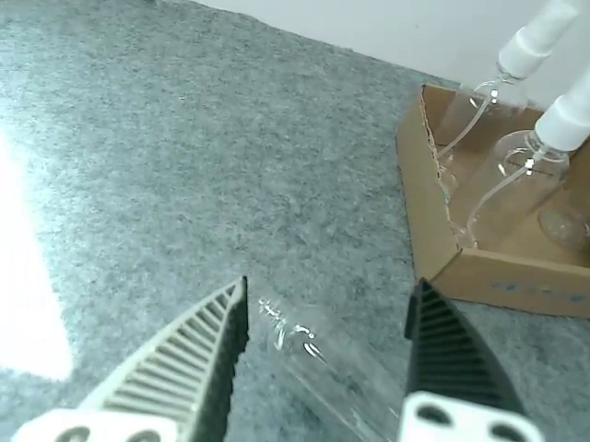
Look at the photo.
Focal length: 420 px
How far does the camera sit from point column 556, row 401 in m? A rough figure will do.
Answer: Close to 0.27 m.
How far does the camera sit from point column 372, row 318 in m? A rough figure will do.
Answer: Close to 0.27 m.
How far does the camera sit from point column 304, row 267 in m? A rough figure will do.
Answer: Close to 0.29 m.
